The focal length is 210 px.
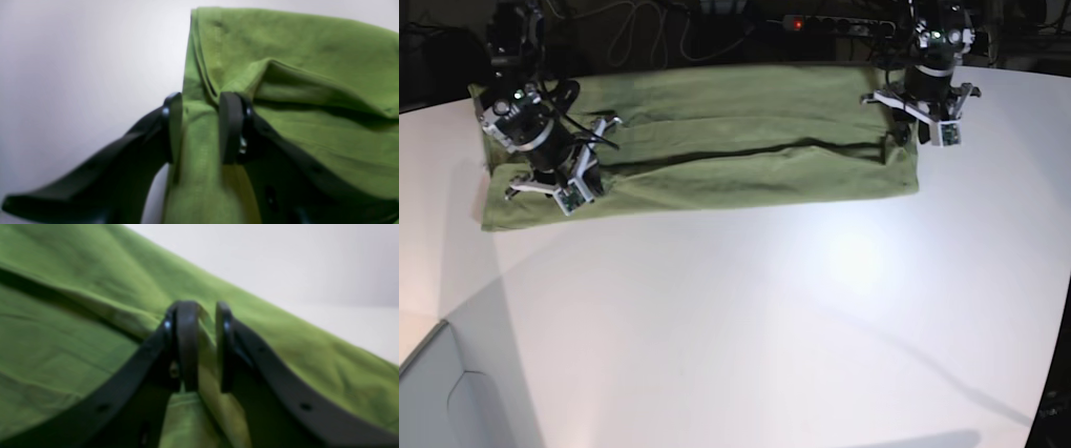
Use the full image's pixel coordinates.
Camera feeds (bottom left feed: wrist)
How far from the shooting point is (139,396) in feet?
0.221

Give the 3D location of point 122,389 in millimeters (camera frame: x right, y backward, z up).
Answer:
(-23, -66, -16)

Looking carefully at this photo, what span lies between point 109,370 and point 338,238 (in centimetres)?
23.2

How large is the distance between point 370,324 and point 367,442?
198mm

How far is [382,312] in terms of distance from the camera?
0.199 m

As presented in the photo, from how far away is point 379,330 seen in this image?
0.197 m

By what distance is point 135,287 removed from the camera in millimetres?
148

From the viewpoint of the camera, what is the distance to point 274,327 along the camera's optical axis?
15.5 centimetres

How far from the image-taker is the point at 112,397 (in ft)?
0.206

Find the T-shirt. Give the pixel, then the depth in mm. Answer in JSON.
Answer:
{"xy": [34, 328], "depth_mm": 148}

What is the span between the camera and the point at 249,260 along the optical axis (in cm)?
18.1

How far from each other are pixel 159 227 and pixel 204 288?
6.4cm

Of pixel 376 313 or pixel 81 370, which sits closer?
pixel 81 370

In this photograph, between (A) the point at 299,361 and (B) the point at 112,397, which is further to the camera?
(A) the point at 299,361

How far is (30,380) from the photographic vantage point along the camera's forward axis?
14.9 cm

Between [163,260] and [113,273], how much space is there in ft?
0.117

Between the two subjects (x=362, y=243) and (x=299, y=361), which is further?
(x=362, y=243)

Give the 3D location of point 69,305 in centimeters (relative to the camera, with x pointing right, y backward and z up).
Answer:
(-8.8, -14.8, 2.1)
